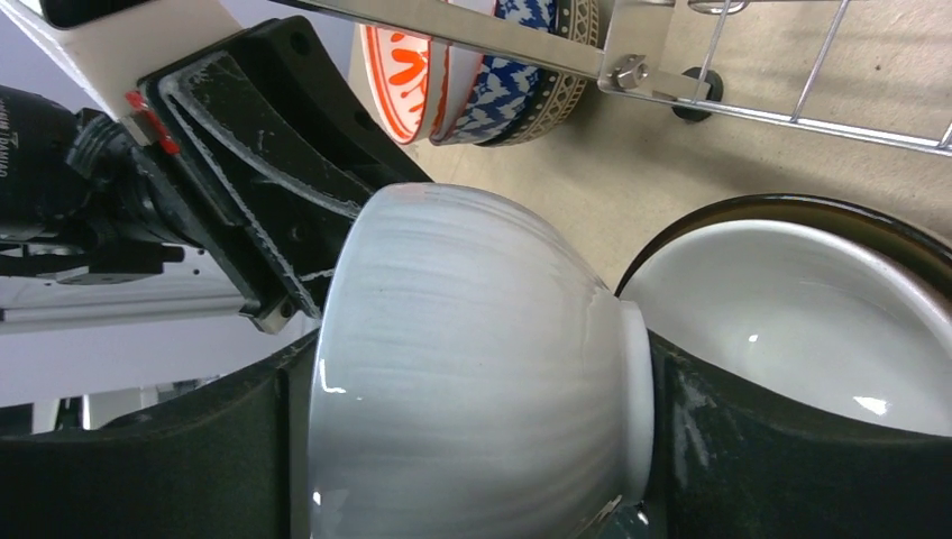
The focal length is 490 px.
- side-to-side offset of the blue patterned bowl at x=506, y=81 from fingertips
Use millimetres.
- 12 millimetres to the right
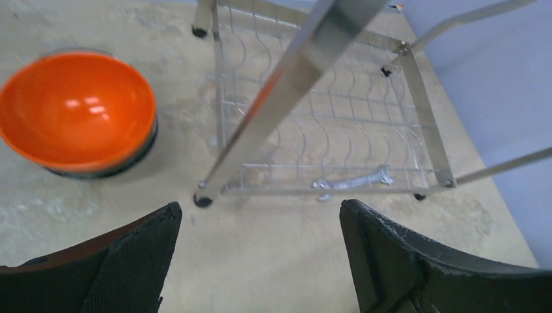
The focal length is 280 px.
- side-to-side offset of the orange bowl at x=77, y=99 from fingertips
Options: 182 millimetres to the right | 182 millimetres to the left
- 182 millimetres to the left
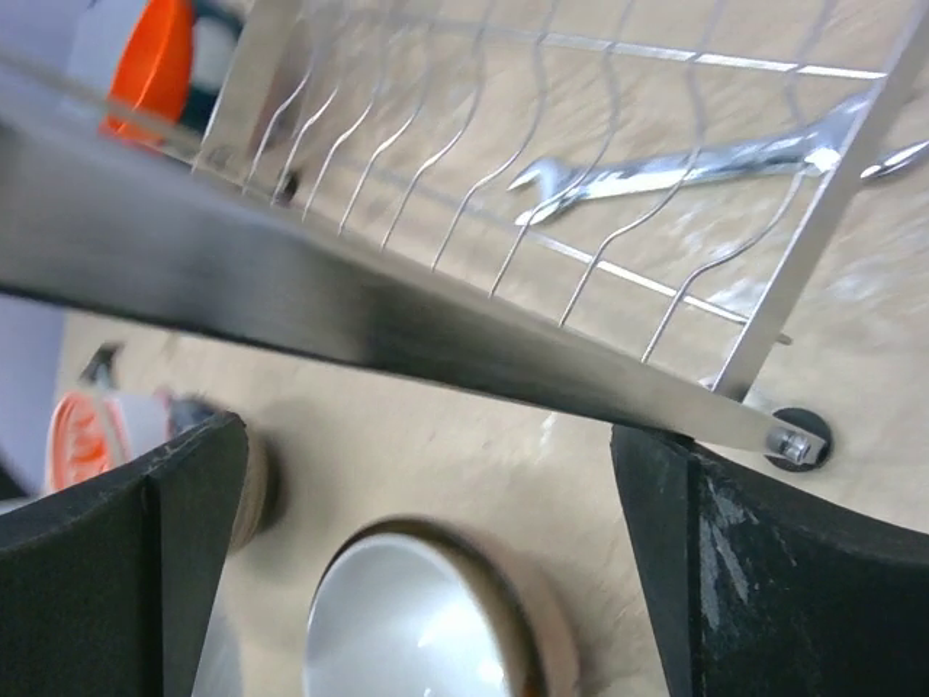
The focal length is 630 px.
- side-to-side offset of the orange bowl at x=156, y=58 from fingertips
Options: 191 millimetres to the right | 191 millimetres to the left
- 191 millimetres to the left
